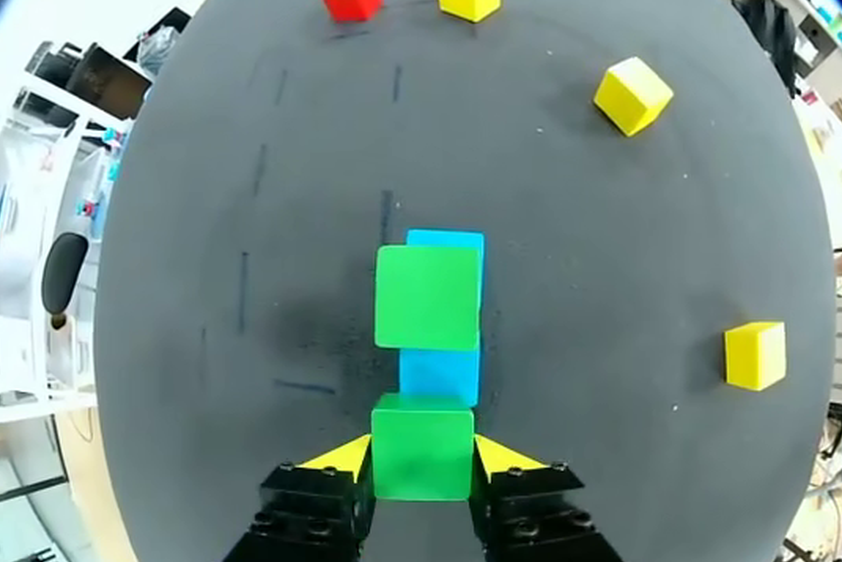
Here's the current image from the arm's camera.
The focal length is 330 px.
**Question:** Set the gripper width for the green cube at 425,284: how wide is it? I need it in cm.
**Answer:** 2.9 cm

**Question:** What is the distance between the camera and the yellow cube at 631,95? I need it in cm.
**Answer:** 11.3 cm

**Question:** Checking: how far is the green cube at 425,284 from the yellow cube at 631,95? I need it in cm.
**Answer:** 14.5 cm

